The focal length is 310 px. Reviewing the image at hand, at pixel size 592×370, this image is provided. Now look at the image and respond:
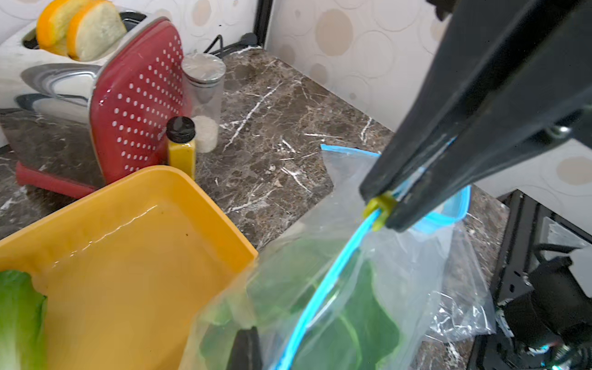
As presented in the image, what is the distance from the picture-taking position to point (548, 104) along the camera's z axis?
0.290 ft

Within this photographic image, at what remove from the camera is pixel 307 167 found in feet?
1.975

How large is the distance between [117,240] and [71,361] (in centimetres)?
14.2

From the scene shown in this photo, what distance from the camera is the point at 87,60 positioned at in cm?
34.5

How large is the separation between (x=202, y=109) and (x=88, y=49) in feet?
0.587

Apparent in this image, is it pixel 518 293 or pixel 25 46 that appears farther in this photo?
pixel 518 293

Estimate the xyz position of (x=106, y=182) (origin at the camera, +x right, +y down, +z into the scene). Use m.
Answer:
(-0.261, -0.003, 0.392)

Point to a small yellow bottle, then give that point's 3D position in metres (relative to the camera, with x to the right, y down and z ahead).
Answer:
(181, 147), at (-0.172, -0.052, 0.438)

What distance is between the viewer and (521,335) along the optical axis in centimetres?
48.1

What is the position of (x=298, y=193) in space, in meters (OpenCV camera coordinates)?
(0.000, 0.014, 0.557)

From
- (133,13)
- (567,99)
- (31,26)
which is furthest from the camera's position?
(133,13)

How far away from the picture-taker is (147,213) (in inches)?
17.53

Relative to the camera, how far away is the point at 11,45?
12.56 inches

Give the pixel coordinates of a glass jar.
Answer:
(204, 95)

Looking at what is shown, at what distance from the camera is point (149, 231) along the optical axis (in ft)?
1.418

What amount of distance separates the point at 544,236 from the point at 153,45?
0.766 meters

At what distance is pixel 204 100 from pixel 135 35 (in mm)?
128

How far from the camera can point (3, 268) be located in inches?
12.44

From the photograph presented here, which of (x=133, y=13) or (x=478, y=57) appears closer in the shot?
(x=478, y=57)
